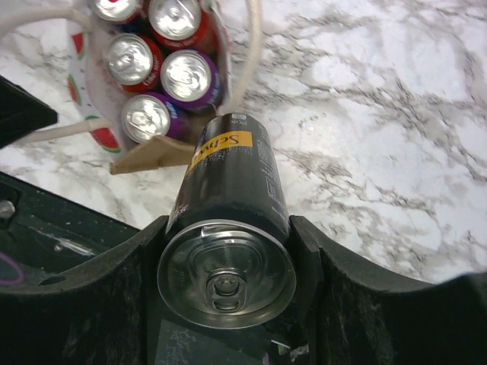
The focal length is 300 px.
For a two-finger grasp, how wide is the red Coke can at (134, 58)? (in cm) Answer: I'd put it at 6.0 cm.
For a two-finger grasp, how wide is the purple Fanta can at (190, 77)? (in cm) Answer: I'd put it at 6.4 cm.
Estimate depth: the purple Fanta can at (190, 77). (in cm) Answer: Close to 32.5 cm.
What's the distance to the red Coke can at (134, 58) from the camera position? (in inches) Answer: The camera is 12.7 in from the red Coke can at (134, 58).
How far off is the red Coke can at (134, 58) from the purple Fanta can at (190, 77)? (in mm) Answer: About 64 mm.
